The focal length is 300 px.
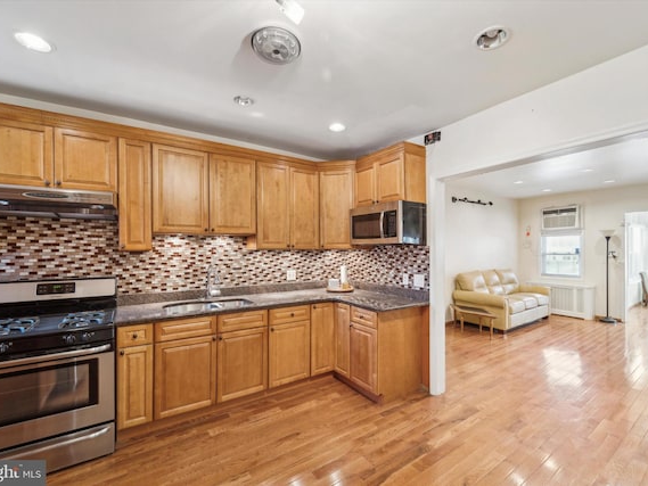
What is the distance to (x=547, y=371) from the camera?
11.2ft

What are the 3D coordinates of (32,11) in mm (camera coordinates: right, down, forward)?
(-1408, -1118, 1502)

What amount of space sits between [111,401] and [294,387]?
5.00 ft

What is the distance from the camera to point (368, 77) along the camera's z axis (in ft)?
6.69

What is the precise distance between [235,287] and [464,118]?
2.74 metres

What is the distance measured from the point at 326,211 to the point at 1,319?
2.80m

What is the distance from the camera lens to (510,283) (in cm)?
618

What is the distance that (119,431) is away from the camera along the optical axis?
2262 mm

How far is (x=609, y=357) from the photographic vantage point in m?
3.79

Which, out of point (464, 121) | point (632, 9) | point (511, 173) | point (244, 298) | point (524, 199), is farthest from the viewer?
point (524, 199)

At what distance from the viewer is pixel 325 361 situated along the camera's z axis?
3139 millimetres

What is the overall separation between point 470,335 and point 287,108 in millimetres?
4505

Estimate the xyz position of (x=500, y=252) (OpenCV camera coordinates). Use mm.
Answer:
(3924, 201, 6620)

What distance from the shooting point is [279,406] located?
8.87 feet

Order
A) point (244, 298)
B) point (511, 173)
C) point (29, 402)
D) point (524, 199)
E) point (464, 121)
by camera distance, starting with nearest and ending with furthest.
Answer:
point (29, 402), point (464, 121), point (244, 298), point (511, 173), point (524, 199)

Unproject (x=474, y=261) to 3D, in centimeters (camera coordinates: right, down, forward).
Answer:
(304, 37, 604)

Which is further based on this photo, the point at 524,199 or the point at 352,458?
the point at 524,199

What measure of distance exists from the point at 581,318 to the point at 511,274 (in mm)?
1449

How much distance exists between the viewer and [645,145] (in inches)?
132

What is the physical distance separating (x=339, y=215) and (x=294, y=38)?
6.65ft

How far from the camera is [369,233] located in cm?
317

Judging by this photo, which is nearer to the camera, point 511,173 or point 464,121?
point 464,121

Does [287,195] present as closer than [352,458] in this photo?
No
